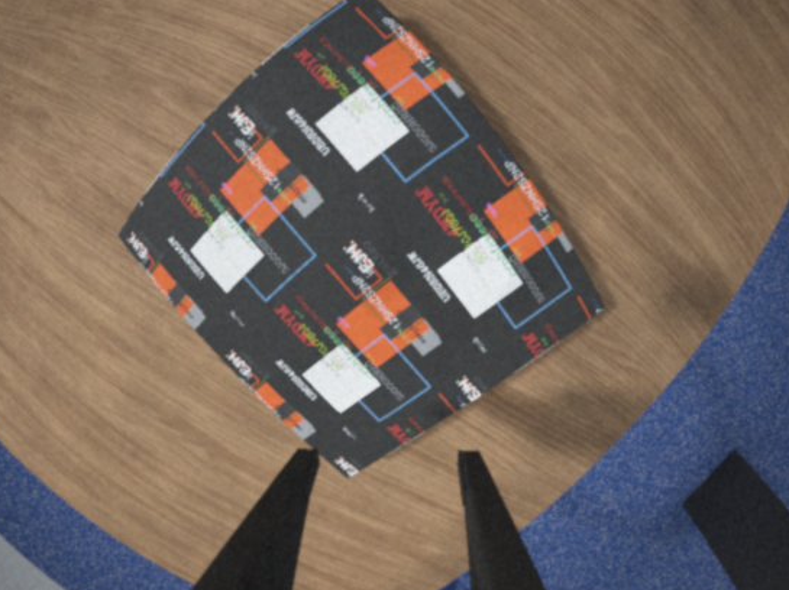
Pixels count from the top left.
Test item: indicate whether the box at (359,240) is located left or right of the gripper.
Relative to the end effector, the box at (359,240) falls on the left.
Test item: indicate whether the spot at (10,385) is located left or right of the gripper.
Relative to the end effector, the spot at (10,385) falls on the left.
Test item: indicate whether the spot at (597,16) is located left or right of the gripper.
Relative to the end effector, the spot at (597,16) falls on the right.
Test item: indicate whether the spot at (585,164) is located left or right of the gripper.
Relative to the end effector, the spot at (585,164) falls on the right.
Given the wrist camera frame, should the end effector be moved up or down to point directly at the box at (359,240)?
In this camera frame, the fingers aim at the box at (359,240) once they move up.
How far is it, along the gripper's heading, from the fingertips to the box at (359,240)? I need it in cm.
Measured along the approach axis, the fingertips are short of the box at (359,240) by 6.2 centimetres.
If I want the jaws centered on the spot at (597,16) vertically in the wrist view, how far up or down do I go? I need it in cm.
According to the wrist camera, the spot at (597,16) sits relative to the claw's center line at 19.8 centimetres up.
